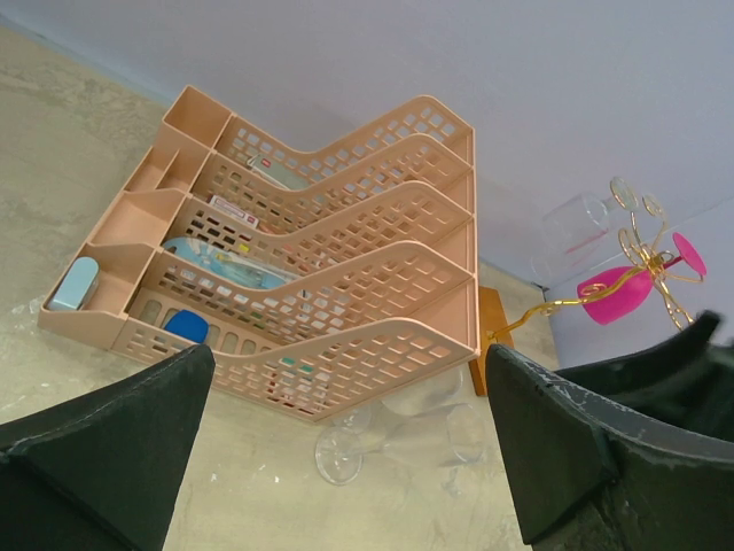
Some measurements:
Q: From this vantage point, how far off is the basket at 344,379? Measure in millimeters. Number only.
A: 443
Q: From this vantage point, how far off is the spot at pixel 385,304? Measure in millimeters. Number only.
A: 472
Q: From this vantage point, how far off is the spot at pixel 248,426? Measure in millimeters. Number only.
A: 508
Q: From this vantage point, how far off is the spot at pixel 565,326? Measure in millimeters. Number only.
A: 1007
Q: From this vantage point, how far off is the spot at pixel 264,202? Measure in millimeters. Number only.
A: 601
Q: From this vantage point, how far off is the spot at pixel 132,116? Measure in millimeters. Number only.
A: 600
